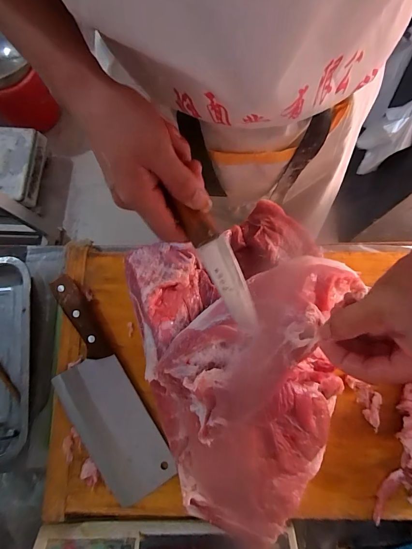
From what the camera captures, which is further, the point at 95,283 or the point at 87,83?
the point at 95,283

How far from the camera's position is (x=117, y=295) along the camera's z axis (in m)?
0.46

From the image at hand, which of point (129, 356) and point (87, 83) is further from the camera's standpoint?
point (129, 356)

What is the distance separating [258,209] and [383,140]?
2.068ft

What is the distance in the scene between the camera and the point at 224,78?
0.715 ft

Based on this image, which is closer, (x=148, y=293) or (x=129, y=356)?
(x=148, y=293)

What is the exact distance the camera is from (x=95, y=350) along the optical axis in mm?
433

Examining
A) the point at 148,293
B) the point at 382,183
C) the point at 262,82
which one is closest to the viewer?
the point at 262,82

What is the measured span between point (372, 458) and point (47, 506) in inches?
16.79

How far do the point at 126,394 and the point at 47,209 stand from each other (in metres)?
1.30

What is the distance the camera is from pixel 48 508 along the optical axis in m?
0.41

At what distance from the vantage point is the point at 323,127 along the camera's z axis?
0.35 meters

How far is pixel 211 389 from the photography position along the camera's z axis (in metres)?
0.32

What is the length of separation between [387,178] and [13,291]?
38.54 inches

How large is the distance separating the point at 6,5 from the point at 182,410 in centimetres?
40.6

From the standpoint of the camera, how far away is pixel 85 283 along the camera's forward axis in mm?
462

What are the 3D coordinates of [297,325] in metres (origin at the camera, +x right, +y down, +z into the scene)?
(0.091, 0.051, 0.312)

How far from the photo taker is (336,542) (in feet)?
1.36

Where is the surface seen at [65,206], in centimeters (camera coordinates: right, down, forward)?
(-68.0, -33.0, 151.1)

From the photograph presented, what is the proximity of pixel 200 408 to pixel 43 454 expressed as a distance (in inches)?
10.80

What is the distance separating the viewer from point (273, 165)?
0.41 m

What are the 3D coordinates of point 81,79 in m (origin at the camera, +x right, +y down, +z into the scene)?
(-0.095, -0.150, 0.240)

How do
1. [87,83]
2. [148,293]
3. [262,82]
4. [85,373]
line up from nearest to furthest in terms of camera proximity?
[262,82] → [87,83] → [148,293] → [85,373]
